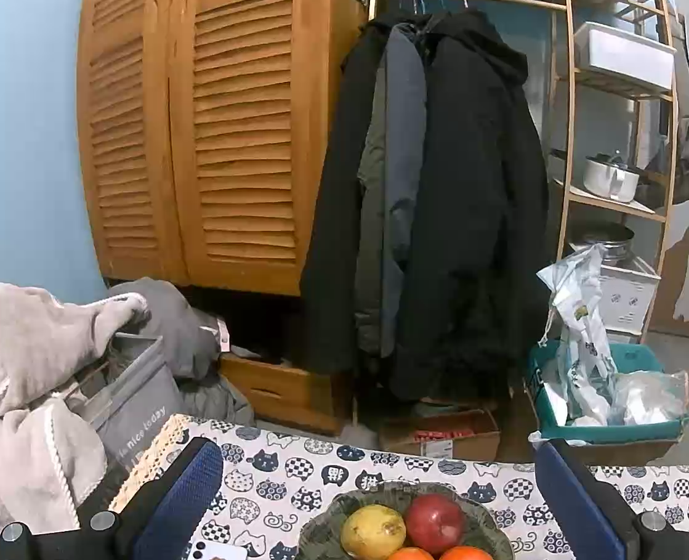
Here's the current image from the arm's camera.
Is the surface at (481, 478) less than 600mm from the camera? yes
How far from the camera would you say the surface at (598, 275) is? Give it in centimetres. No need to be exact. 65cm
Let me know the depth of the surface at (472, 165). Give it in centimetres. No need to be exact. 59cm
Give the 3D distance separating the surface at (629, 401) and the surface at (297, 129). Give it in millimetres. 841mm
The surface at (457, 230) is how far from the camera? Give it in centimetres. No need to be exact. 59cm
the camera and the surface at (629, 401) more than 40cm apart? yes
